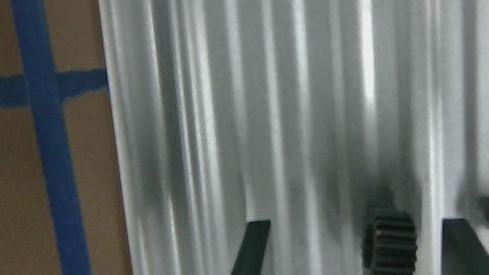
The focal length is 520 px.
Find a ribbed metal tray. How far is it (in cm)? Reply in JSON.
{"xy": [368, 0], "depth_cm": 15.4}
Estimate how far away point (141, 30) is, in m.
0.152
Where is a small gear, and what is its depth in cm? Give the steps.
Location: (390, 234)
Endpoints: (362, 247), (416, 247)
Size in pixels = 416 - 362 = 54 px
Actual size: about 1.7 cm
Depth = focal length * actual size / size in pixels = 520 * 1.7 / 54 = 16.4 cm
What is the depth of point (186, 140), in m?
0.160
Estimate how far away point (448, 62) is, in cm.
15.7
